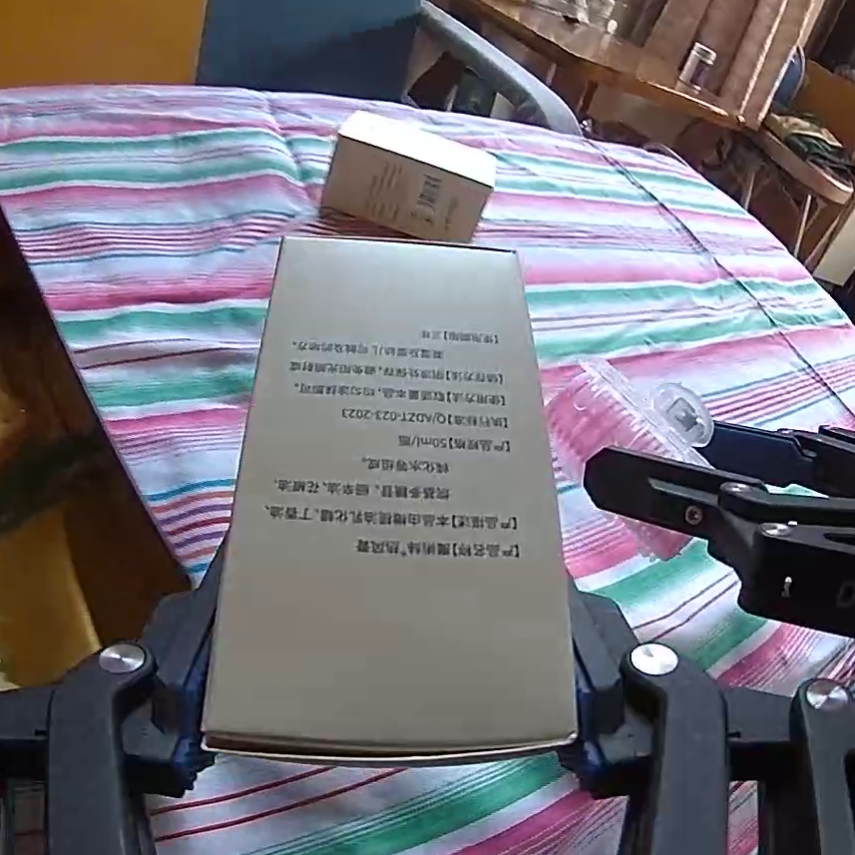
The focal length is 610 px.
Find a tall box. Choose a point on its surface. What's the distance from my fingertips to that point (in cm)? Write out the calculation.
Where the fingertips would meet: pixel (383, 537), depth ≈ 13.1 cm
Tall box: pixel (389, 480), depth ≈ 9.4 cm
Forward = object depth - fingertip depth = 9.4 - 13.1 = -3.7 cm
Right of the fingertips ≈ 0.1 cm
Down from the fingertips ≈ -1.9 cm
Straight-line distance = sqrt(forward^2 + right^2 + down^2) = sqrt((-3.7)^2 + 0.1^2 + (-1.9)^2) = 4.2 cm
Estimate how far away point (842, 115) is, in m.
1.496
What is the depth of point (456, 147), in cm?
35.7
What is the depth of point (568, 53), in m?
0.869
